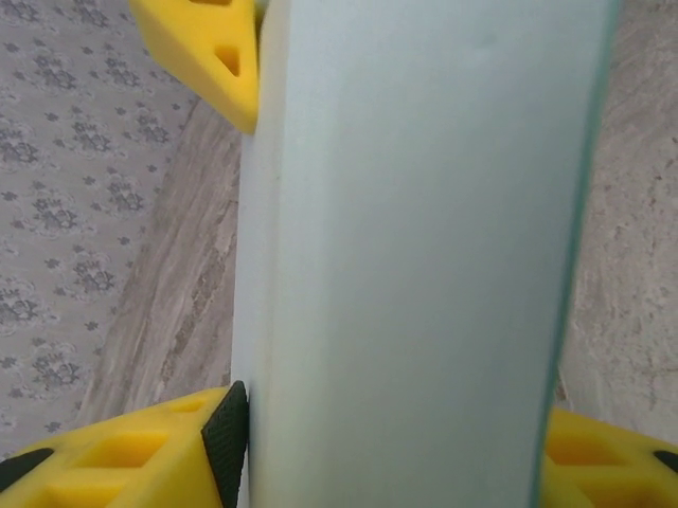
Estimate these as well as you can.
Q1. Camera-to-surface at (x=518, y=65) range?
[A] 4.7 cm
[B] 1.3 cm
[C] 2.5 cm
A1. A

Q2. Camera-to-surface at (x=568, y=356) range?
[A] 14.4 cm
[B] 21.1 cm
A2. A

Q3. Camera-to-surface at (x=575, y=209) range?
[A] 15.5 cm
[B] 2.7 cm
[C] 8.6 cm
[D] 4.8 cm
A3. D

